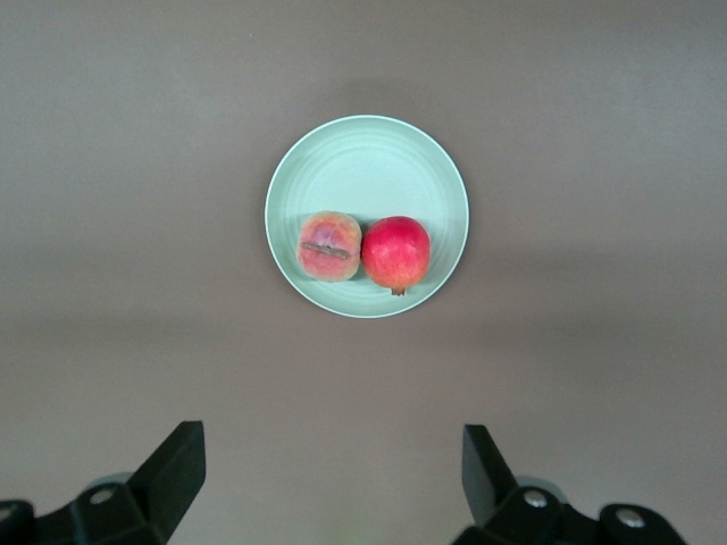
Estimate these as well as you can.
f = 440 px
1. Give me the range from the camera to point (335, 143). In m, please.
I'd estimate 0.480 m.
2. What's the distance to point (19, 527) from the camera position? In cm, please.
Somewhere near 9.6 cm.
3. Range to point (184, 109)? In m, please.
Maybe 0.486 m.
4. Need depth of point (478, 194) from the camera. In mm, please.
499 mm, roughly.
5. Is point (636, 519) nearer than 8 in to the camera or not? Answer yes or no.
yes
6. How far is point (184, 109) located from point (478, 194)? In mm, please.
Just about 343 mm.
